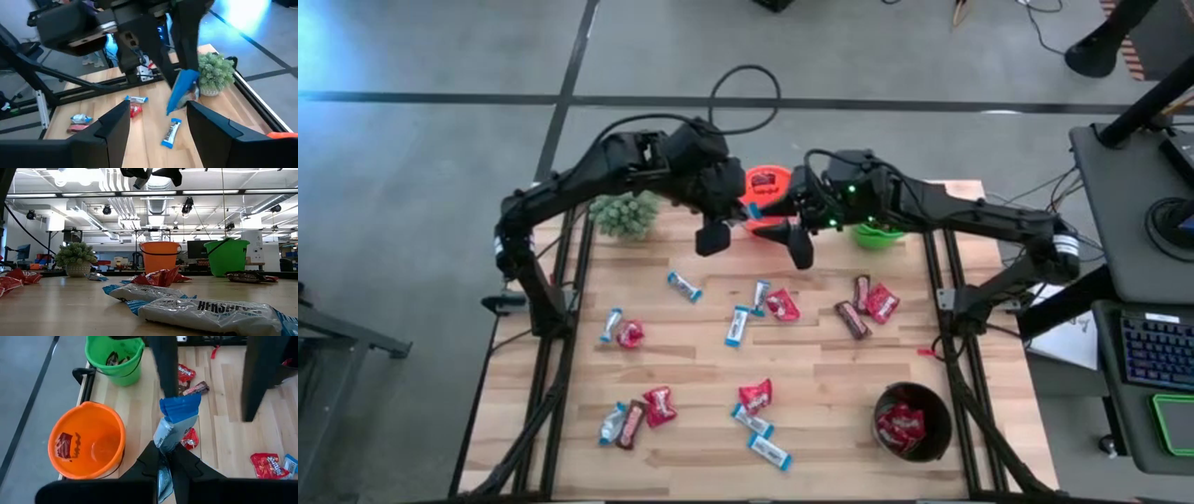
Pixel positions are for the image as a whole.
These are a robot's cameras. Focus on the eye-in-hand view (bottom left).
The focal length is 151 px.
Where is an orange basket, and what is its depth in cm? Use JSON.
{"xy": [86, 445], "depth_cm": 42.5}
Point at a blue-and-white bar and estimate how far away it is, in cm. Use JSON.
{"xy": [176, 422], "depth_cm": 8.3}
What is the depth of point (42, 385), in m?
1.589
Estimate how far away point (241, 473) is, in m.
0.395
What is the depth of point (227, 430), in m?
0.439
